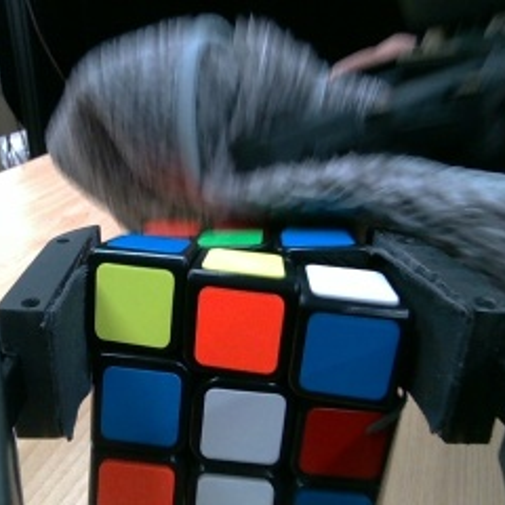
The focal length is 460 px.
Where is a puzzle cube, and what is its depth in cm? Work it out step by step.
Position in the image: (236, 369)
Edge pixels: (93, 366), (394, 366)
Apparent size = 394 - 93 = 301 px
Real size ≈ 5.7 cm
Depth = focal length × real size / apparent size = 460 × 5.7 / 301 = 8.7 cm
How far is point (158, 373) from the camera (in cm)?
8.9
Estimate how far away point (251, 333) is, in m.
0.085
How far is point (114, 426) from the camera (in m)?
0.092
